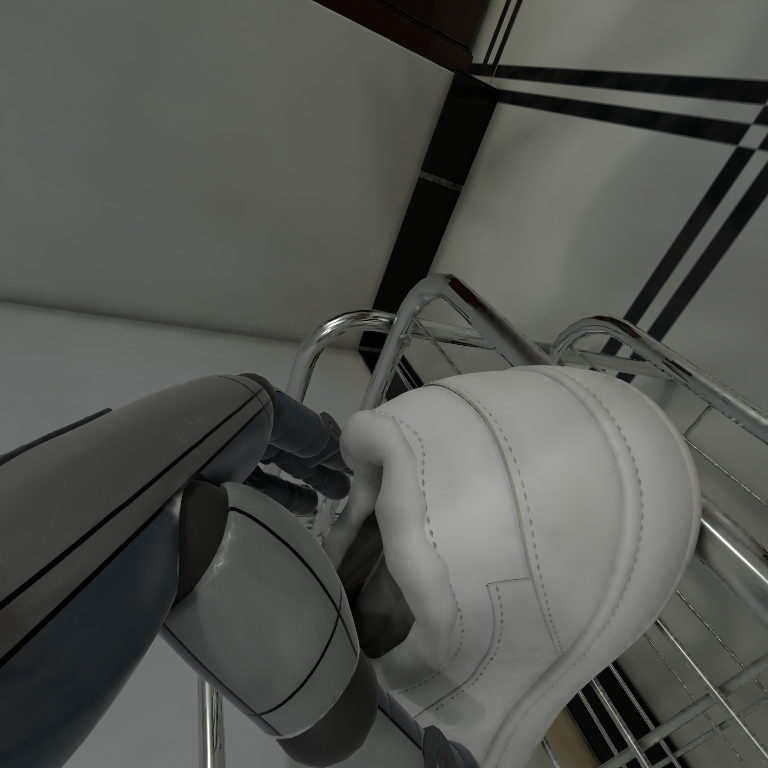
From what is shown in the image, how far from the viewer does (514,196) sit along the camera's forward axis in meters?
0.773

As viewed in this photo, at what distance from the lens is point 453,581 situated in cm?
10.7

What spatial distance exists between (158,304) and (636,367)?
808 mm

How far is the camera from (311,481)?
0.638 ft

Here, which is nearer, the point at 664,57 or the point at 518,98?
the point at 664,57

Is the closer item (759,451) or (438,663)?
(438,663)

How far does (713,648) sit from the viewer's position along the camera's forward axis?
449 mm

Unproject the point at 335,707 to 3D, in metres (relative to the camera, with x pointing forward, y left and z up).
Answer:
(0.084, 0.009, -0.061)

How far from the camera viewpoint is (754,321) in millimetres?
444

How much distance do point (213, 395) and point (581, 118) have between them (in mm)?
761

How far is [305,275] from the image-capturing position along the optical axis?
36.06 inches

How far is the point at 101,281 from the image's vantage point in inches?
31.30

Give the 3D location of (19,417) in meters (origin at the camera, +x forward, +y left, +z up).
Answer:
(0.567, 0.465, -0.043)

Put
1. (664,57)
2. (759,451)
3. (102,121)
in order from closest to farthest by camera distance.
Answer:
(759,451), (664,57), (102,121)

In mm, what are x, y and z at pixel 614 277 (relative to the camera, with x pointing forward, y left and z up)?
(586, -305, 141)

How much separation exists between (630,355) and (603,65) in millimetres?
426

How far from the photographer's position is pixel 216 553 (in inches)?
2.90

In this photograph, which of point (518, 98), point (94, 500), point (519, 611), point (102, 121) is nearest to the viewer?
point (94, 500)

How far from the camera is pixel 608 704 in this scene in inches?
6.24

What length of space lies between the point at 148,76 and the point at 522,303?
665 mm

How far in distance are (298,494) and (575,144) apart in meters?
0.700

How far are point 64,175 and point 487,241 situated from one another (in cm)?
70.6

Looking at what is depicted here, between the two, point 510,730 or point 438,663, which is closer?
point 438,663
